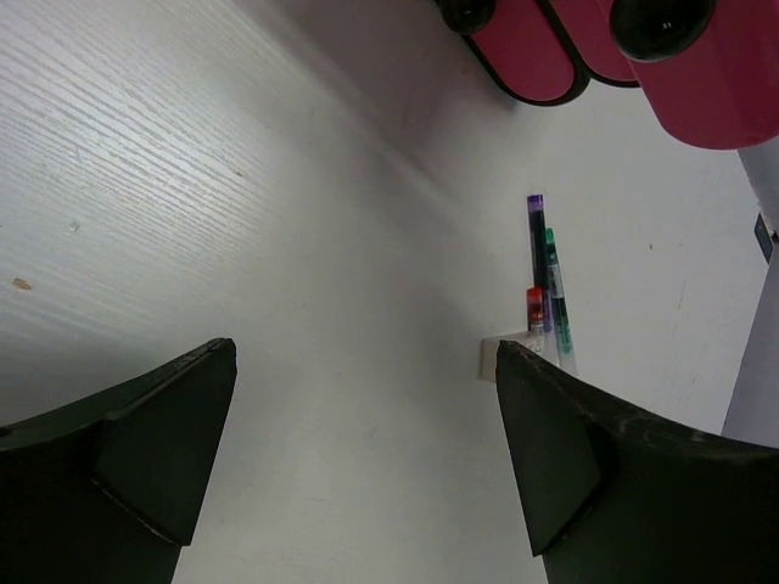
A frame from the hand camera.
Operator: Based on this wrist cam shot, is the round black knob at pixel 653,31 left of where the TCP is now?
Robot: No
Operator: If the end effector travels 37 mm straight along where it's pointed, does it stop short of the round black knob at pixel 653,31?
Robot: Yes
